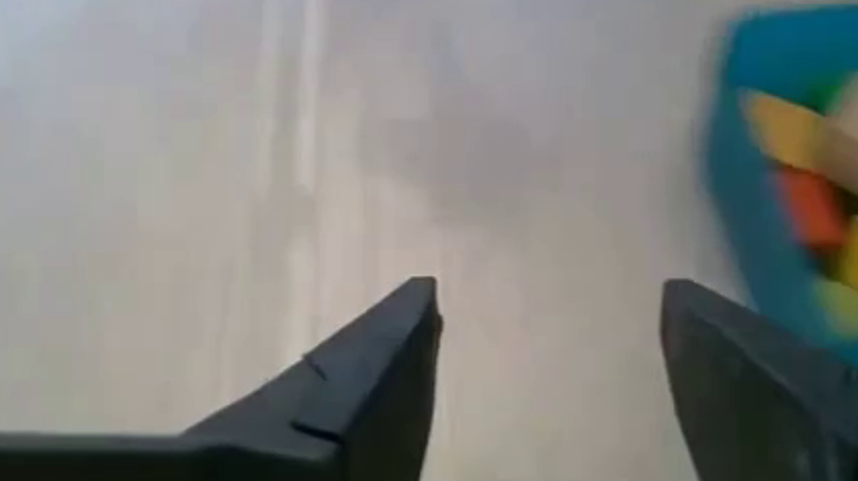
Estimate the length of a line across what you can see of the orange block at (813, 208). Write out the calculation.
Physical size ≈ 3.2 cm
Edge pixels: (797, 171), (830, 246)
Size in pixels = sqrt((830 - 797)^2 + (246 - 171)^2) = 82 px
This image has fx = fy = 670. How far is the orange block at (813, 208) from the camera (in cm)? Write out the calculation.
Distance = focal length * physical size / size in pixels = 670 * 3.2 / 82 = 26.1 cm
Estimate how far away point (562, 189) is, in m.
0.30
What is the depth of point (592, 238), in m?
0.29
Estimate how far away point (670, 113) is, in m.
0.32
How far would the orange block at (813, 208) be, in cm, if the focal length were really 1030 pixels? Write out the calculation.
Distance = focal length * physical size / size in pixels = 1030 * 3.2 / 82 = 40.2 cm
